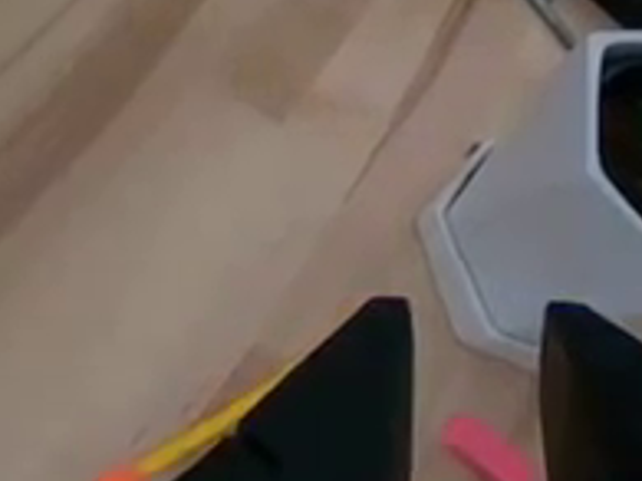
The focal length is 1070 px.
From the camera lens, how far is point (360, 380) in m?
0.086

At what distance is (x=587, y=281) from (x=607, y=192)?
0.171 ft

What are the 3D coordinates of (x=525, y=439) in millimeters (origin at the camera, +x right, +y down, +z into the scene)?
(103, 99, 534)

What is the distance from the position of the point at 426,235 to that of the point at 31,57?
0.696ft

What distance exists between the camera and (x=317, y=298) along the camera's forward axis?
509mm

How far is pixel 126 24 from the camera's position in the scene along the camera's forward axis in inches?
20.42

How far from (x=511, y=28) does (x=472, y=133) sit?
0.099m

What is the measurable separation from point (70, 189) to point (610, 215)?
9.08 inches

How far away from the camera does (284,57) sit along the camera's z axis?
0.561 metres

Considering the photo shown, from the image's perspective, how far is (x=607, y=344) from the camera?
0.307 feet

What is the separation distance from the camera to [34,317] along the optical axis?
0.438 meters

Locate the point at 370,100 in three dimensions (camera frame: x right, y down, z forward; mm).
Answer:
(28, -77, 579)

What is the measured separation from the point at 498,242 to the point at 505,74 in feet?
0.580

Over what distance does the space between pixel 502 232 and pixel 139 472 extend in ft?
0.638

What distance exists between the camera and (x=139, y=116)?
501 millimetres

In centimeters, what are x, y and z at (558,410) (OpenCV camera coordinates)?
(2.2, 1.5, 9.8)

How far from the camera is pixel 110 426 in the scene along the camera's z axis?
0.436 metres

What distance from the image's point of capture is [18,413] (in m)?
0.420
